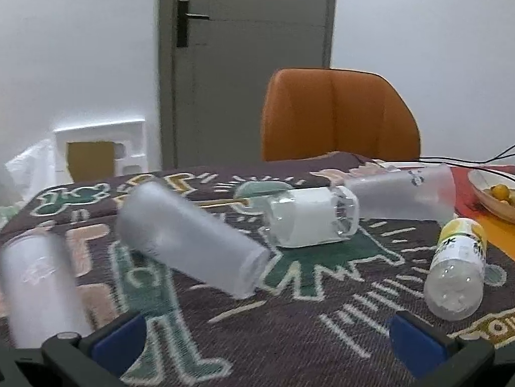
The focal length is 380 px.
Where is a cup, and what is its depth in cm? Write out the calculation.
Pixel: (163, 225)
Edge pixels: (123, 204), (262, 272)
Apparent size = sqrt((262 - 123)^2 + (272 - 204)^2) = 155 px
Physical size ≈ 15.7 cm
Depth = focal length * physical size / apparent size = 380 * 15.7 / 155 = 38.5 cm
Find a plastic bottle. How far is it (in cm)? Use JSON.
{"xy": [453, 287], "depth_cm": 31.8}
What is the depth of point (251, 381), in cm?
27.5
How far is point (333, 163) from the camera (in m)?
0.699
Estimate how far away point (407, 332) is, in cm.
11.9
